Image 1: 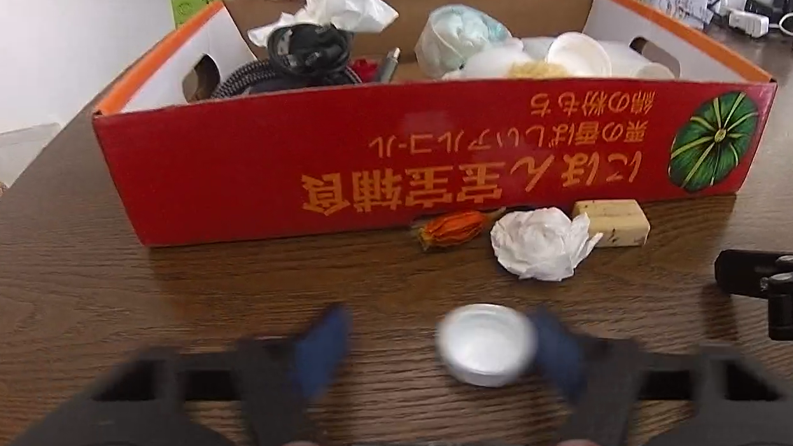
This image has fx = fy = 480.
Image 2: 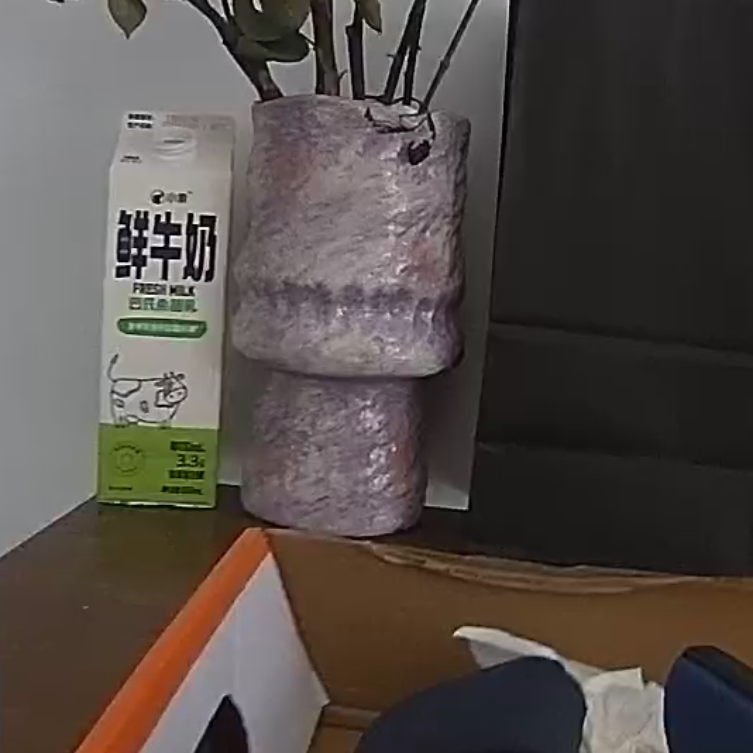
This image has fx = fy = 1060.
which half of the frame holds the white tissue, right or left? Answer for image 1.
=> right
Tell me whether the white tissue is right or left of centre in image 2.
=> right
